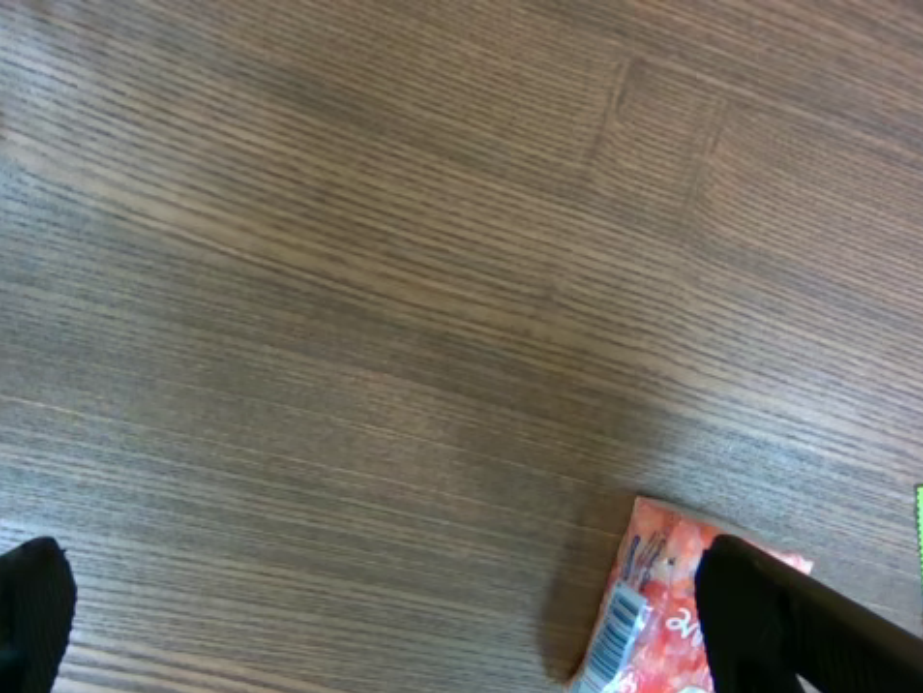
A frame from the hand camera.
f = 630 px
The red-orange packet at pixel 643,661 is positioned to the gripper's right.
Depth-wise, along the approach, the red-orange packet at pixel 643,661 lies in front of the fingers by 6.1 centimetres.
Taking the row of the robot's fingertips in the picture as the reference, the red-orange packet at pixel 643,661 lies below it.
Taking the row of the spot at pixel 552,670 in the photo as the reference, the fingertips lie above it.
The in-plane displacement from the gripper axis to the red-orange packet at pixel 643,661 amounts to 8.0 centimetres to the right and 10.0 centimetres down.
